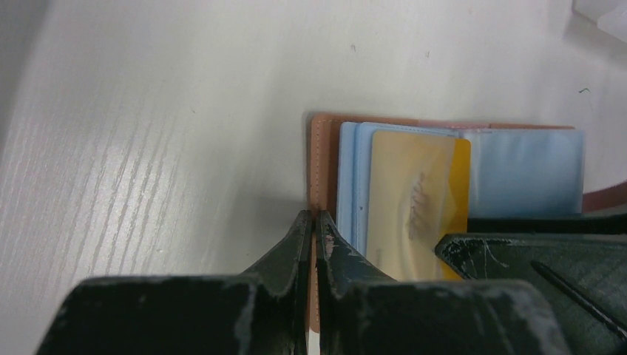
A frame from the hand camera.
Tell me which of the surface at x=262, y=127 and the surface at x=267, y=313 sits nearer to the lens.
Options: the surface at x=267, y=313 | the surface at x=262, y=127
the surface at x=267, y=313

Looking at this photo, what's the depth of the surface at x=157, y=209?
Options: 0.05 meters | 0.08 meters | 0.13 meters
0.13 meters

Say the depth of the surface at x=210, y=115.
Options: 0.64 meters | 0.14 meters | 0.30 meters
0.14 meters

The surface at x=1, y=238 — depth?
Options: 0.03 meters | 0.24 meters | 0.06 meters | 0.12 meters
0.12 meters

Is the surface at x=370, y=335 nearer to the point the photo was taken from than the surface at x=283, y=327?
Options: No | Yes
Yes

